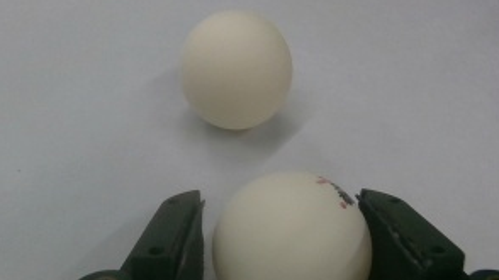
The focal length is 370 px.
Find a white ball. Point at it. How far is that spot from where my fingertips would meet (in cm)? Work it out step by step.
Where the fingertips would meet: pixel (278, 218), depth ≈ 11.2 cm
White ball: pixel (292, 243), depth ≈ 6.8 cm
Forward = object depth − fingertip depth = 6.8 − 11.2 = -4.4 cm
Right of the fingertips ≈ -0.2 cm
Down from the fingertips ≈ 0.2 cm
Straight-line distance = √(forward² + right² + down²) = √((-4.4)² + (-0.2)² + 0.2²) = 4.4 cm
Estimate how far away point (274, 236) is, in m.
0.07
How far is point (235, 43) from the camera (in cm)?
11.1
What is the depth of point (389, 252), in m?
0.07
